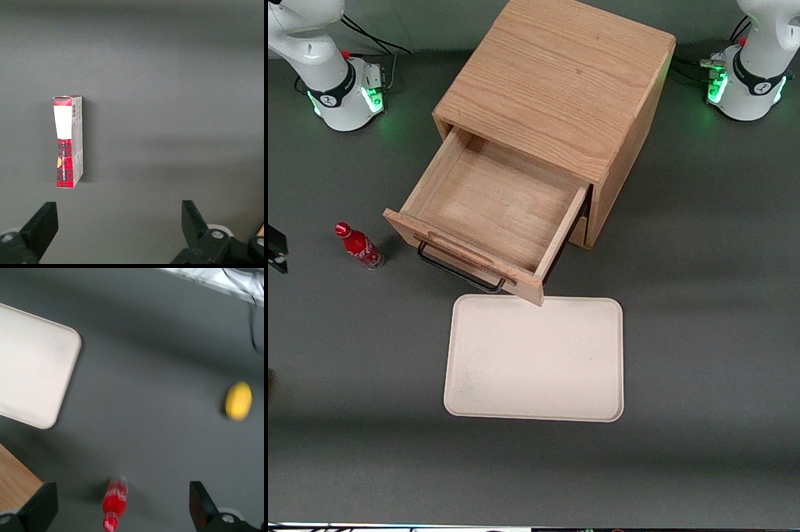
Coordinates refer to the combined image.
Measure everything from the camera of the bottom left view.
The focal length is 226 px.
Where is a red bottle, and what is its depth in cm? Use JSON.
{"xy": [113, 505], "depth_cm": 47.0}
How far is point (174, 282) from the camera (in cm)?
56.9
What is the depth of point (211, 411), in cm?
59.4
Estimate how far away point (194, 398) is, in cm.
59.1
